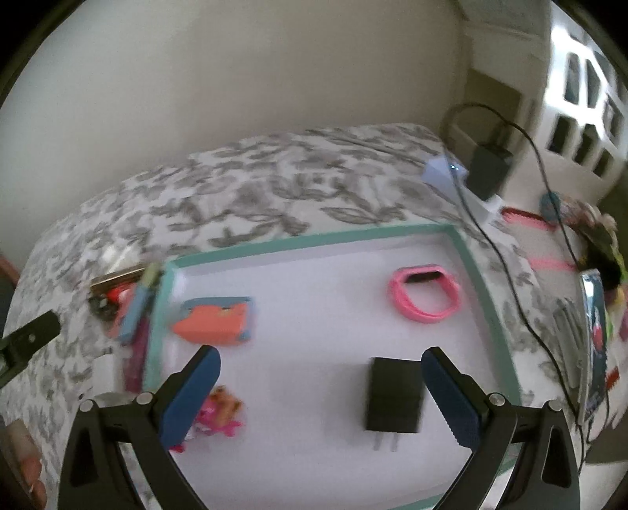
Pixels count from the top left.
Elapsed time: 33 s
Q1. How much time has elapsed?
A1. 33 seconds

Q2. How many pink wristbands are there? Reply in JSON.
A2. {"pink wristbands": 1}

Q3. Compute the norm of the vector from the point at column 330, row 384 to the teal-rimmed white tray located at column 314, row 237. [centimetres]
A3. 12.7 cm.

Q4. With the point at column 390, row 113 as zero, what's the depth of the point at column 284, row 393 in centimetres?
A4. -25.2 cm.

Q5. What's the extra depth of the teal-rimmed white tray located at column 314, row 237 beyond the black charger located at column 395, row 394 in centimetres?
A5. 8.0 cm.

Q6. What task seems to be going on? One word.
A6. Sorting

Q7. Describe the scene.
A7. A white tray with a teal rim lies on a grey and white floral cloth, holding a pink wristband, a black plug adapter, an orange and blue block and a small pink figure. More small items are piled to the left of the tray, while a cable and a phone-like object lie to the right. Black gripper fingers with blue pads reach in from the bottom.

